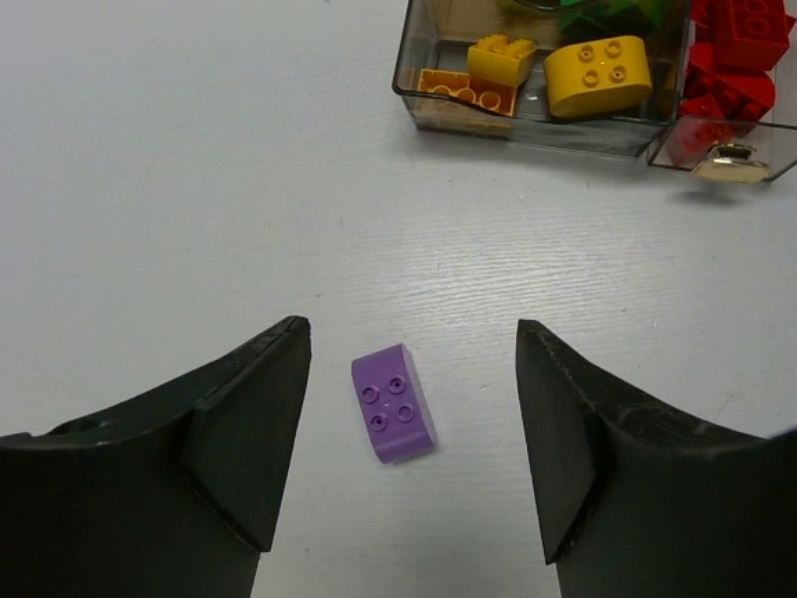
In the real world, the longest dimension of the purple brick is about 60 millimeters.
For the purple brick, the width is 34 millimeters.
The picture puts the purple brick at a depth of 303 millimeters.
